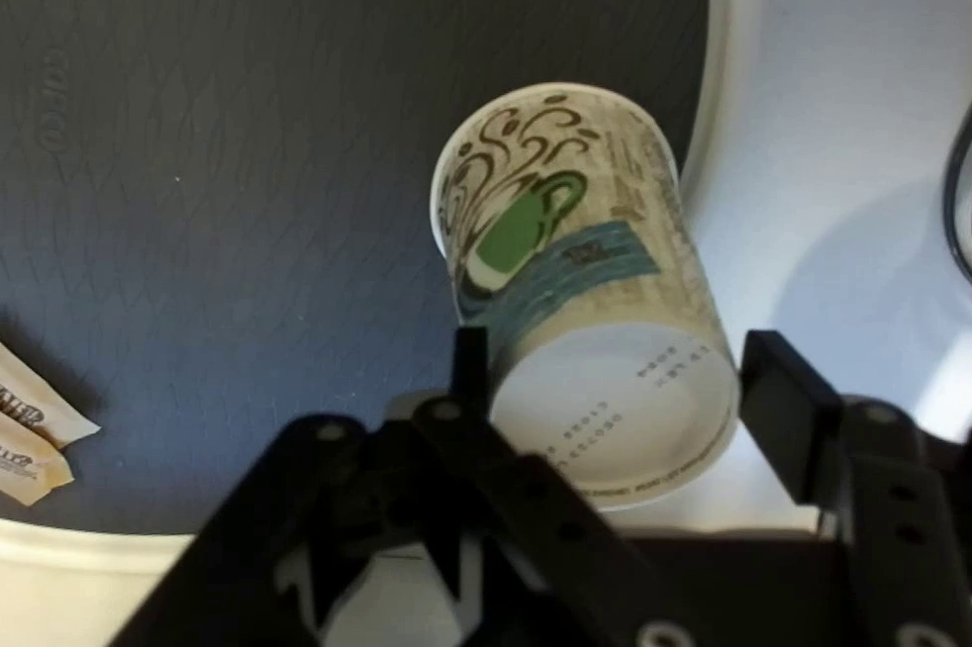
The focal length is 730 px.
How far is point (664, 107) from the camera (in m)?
0.244
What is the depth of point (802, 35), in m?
0.248
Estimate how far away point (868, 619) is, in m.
0.072
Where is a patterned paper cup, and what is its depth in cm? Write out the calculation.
Position in the image: (557, 215)
Endpoints: (481, 325), (698, 261)
Size in the image = sqrt((698 - 481)^2 + (325 - 261)^2) = 226 px
True size: about 5.3 cm
Depth = focal length * true size / size in the image = 730 * 5.3 / 226 = 17.1 cm
